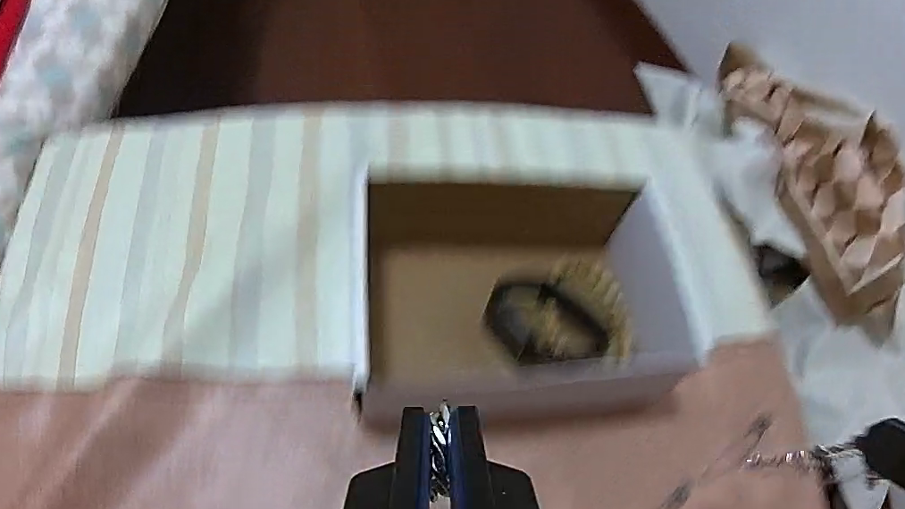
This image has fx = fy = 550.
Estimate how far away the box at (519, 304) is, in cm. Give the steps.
True size ≈ 19.2 cm
Edges: (364, 301), (684, 308)
Apparent size = √((684 - 364)² + (308 - 301)²) = 320 px
Distance = focal length · true size / apparent size = 550 · 19.2 / 320 = 33.0 cm
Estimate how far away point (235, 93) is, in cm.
103.5
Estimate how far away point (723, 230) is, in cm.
40.9
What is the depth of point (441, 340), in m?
0.33
